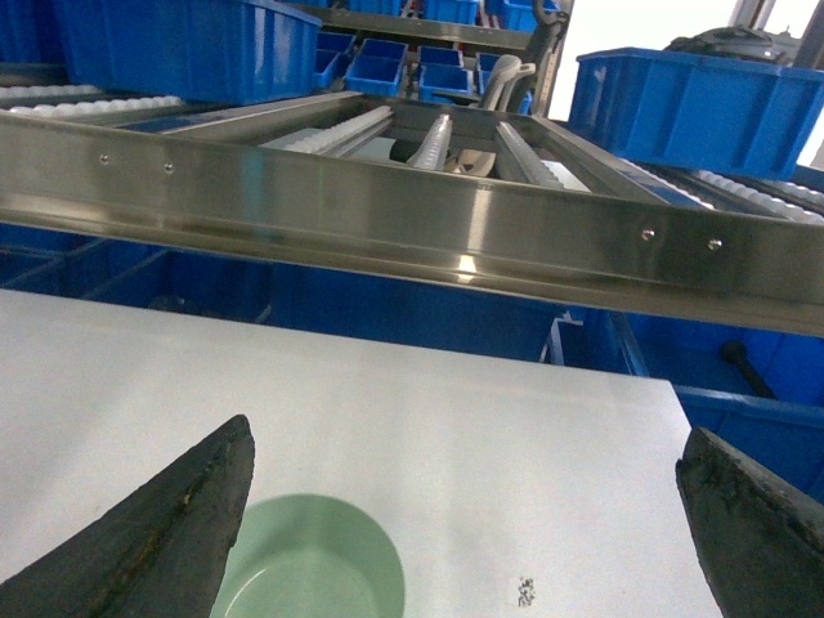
- how much to nudge the hand left or right for the green bowl
- 8.2 cm to the left
- Along the gripper's forward direction, how far do the fingertips have left to the green bowl?
- approx. 12.9 cm
- image from the wrist: is it up or down to get on the green bowl
- down
